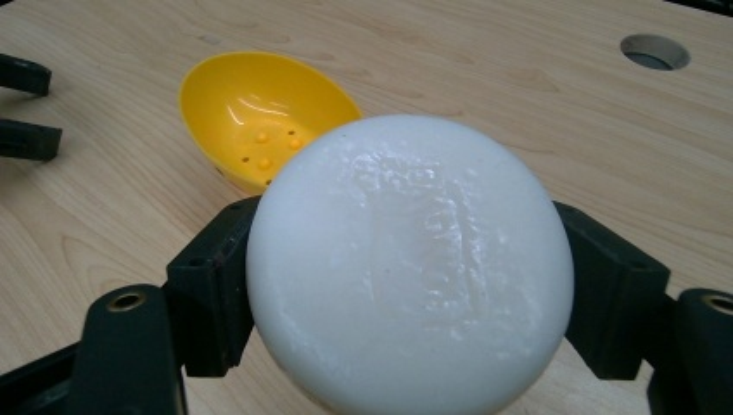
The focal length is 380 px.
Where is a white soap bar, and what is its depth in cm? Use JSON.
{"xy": [410, 261], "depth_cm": 6.9}
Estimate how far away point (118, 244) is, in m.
0.213
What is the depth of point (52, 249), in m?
0.213
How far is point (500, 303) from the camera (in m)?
0.067
